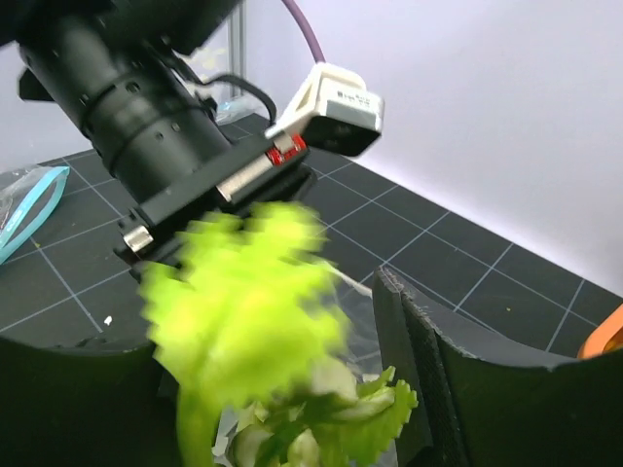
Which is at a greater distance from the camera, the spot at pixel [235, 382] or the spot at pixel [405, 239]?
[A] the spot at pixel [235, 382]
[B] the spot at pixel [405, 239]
[B]
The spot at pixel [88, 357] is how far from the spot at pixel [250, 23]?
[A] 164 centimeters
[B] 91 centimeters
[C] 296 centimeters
[B]
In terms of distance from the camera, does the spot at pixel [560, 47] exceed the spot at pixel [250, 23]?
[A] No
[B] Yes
[A]
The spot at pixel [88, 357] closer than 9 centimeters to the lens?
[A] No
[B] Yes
[B]
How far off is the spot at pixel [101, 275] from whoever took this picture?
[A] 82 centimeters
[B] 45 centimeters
[B]
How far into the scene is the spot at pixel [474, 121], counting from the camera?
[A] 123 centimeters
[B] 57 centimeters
[B]
